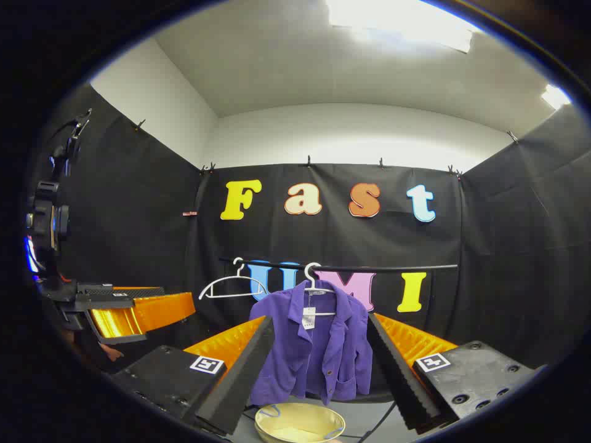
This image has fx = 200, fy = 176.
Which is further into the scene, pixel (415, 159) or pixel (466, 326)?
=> pixel (415, 159)
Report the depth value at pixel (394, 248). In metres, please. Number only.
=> 1.005
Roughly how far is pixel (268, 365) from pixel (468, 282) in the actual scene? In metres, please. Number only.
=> 1.156
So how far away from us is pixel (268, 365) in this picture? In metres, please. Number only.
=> 0.487
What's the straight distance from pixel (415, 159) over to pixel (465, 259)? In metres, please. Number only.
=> 1.116
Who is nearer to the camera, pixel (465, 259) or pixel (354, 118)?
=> pixel (465, 259)
